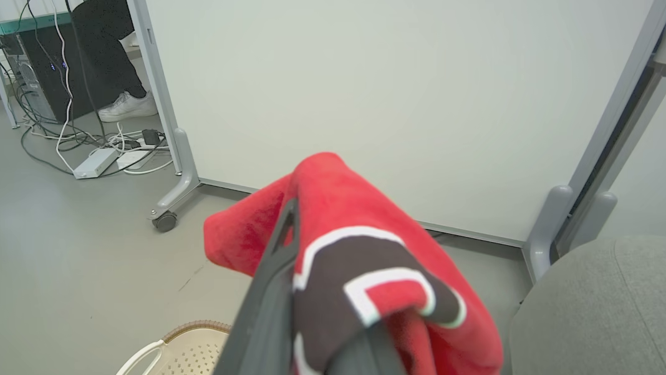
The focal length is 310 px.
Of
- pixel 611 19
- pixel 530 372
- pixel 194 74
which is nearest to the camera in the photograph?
pixel 530 372

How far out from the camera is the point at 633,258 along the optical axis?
34.8 centimetres

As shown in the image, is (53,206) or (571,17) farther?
(53,206)

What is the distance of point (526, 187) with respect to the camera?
67.0 centimetres

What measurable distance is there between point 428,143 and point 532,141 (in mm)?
194

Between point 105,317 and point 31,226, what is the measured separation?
1.700 feet

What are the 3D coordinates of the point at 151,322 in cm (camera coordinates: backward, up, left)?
(-61.4, -29.0, 38.9)

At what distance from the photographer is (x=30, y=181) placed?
41.38 inches

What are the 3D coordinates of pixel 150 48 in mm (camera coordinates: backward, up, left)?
(-745, 356, 468)

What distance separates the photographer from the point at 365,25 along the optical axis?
1.924ft

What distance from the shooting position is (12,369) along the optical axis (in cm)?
51.2

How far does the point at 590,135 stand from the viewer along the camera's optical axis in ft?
1.906

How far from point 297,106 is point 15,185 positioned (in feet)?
3.845

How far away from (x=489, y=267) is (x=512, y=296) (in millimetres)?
88

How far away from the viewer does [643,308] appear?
0.293m

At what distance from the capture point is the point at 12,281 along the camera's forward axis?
0.681 m

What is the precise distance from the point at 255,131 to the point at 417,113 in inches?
15.94

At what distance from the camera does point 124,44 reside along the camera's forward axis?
1.506m

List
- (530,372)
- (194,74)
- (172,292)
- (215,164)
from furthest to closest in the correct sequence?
(215,164) > (194,74) > (172,292) > (530,372)

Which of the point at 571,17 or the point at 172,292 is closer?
the point at 571,17

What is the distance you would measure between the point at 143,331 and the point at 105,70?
4.627 ft

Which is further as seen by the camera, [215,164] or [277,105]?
[215,164]

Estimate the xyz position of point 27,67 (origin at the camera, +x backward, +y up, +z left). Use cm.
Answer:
(-121.4, 53.7, 136.2)
